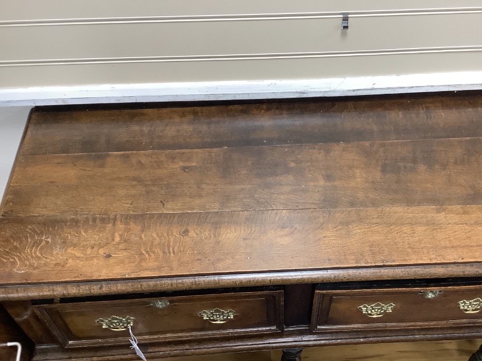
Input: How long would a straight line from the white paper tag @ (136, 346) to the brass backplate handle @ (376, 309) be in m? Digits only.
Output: 0.58
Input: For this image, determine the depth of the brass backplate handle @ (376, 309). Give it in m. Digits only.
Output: 1.54
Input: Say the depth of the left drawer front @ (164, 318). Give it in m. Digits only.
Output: 1.51
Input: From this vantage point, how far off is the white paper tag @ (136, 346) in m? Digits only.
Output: 1.56
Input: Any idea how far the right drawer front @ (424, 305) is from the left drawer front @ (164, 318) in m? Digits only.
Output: 0.61
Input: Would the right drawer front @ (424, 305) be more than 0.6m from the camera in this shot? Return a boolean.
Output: True
